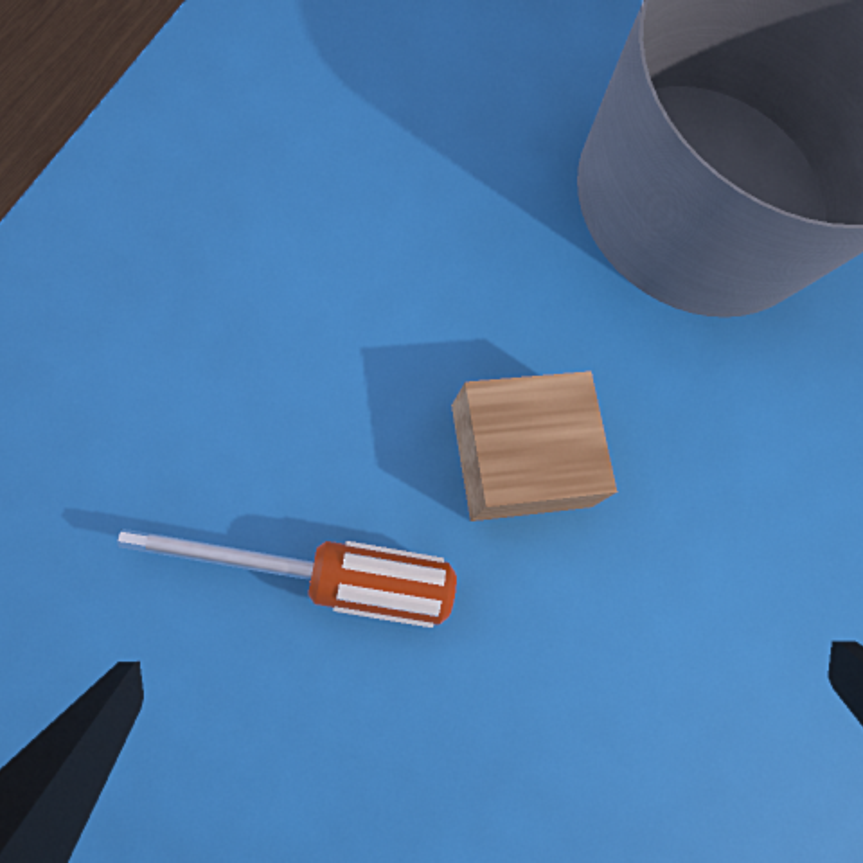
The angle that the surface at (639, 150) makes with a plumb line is 4°.
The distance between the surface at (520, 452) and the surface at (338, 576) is 8.1 cm.
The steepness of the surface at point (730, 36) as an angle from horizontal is 85°.
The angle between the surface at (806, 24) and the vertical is 4°.
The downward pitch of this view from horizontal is 70°.
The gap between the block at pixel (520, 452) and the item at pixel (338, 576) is 2.1 cm.
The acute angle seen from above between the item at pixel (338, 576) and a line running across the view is 8°.
